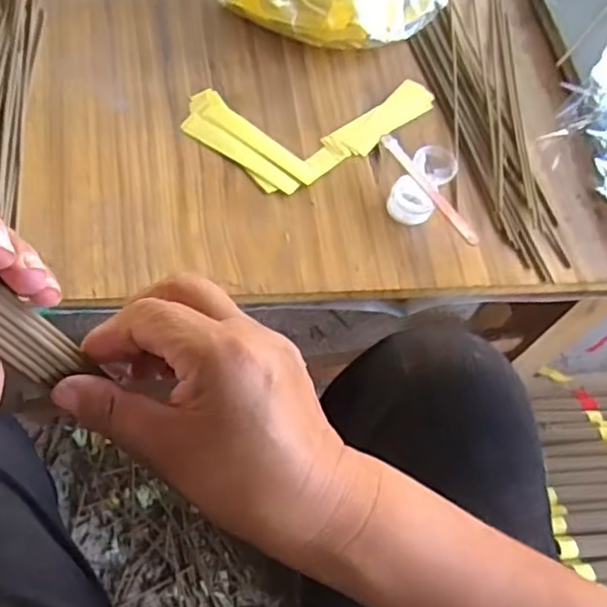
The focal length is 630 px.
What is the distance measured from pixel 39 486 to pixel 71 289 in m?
0.141

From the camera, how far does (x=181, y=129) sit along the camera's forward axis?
1.777ft

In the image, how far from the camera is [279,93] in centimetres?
58.5

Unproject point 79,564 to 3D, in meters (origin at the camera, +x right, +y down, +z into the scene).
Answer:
(-0.162, 0.189, 0.428)

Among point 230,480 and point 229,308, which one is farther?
point 229,308

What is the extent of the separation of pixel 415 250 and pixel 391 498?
0.316 meters

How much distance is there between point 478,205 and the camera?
1.836 feet

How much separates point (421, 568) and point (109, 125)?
1.447 feet

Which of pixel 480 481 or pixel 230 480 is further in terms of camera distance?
pixel 480 481

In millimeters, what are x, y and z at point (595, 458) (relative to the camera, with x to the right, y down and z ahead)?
(373, 203, 853)

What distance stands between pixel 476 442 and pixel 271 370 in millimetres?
251

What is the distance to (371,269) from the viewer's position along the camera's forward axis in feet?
1.667

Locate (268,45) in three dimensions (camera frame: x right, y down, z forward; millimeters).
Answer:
(-36, -246, 617)

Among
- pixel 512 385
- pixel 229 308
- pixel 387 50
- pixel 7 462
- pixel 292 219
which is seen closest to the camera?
pixel 229 308

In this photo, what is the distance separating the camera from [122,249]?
1.547 ft

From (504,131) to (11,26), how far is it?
0.456 m

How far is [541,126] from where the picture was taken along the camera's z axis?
2.010 feet

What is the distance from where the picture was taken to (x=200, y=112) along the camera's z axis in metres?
0.552

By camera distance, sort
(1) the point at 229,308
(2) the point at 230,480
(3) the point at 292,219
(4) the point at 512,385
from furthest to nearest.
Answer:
(3) the point at 292,219
(4) the point at 512,385
(1) the point at 229,308
(2) the point at 230,480

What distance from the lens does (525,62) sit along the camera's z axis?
0.663 m

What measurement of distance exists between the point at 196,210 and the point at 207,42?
0.643 feet

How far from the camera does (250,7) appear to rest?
595 millimetres

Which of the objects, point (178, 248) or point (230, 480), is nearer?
point (230, 480)
